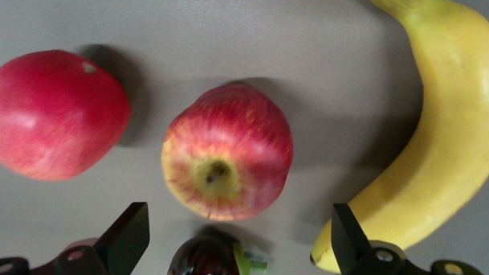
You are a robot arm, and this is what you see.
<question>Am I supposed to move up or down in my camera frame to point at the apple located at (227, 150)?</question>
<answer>Up, in the image.</answer>
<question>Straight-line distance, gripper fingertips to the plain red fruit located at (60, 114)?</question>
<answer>110 millimeters in a straight line.</answer>
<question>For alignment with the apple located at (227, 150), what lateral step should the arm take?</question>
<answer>5 millimeters to the left or so.</answer>
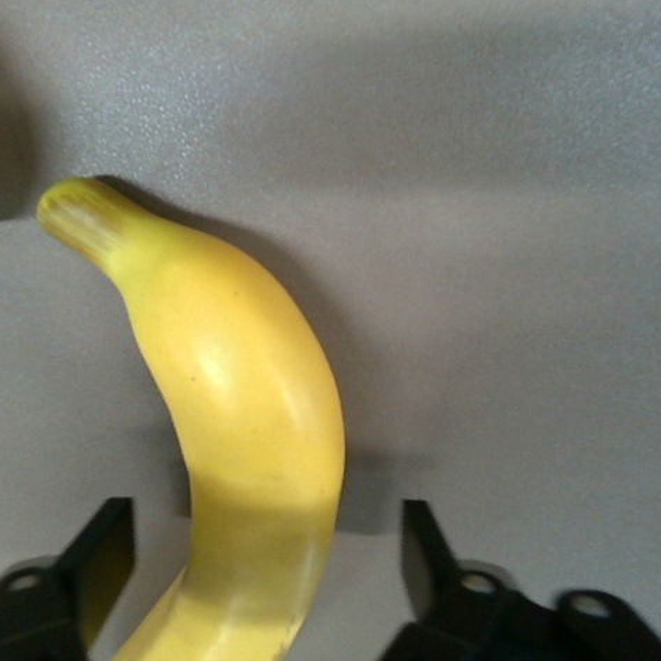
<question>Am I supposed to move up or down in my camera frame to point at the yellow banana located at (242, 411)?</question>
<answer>Up, in the image.</answer>
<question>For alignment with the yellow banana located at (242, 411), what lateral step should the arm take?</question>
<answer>2 millimeters to the left or so.</answer>
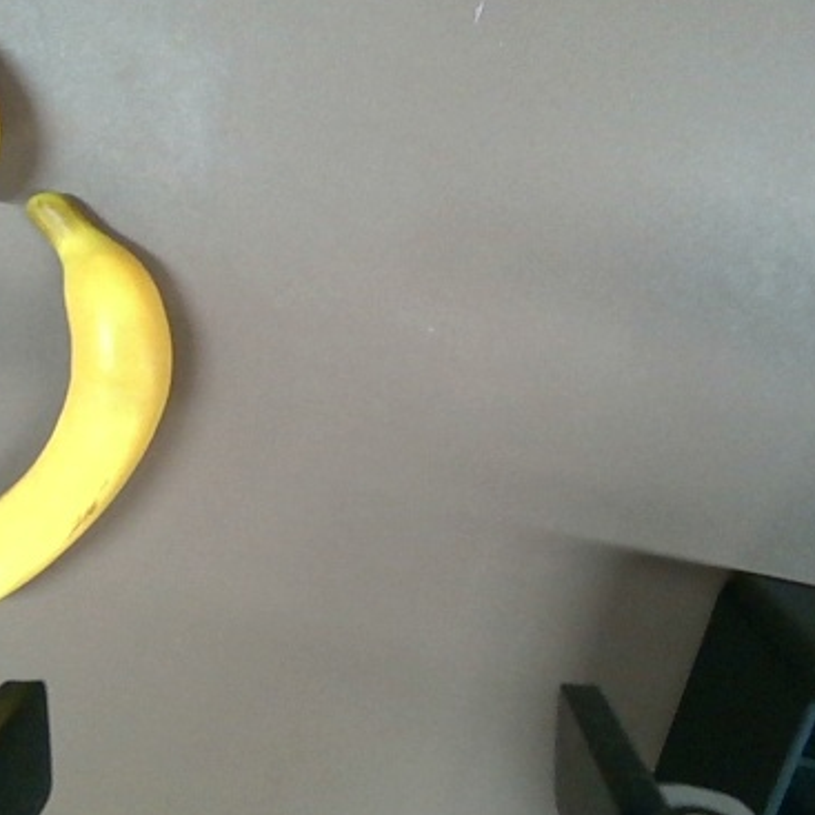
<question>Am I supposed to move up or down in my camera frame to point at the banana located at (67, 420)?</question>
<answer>Up, in the image.</answer>
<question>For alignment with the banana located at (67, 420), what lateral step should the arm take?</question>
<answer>104 millimeters to the left or so.</answer>
